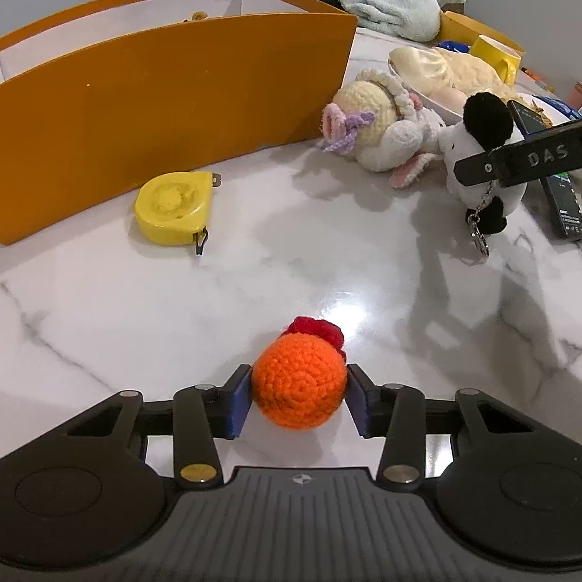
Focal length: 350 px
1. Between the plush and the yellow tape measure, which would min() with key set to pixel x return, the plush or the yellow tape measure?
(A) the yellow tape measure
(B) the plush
A
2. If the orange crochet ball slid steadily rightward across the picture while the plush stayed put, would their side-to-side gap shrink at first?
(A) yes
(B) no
A
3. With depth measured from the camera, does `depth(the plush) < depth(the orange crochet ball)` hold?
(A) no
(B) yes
A
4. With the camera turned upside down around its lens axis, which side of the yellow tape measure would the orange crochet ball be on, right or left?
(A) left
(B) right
A
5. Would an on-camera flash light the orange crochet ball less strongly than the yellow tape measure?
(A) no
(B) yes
A
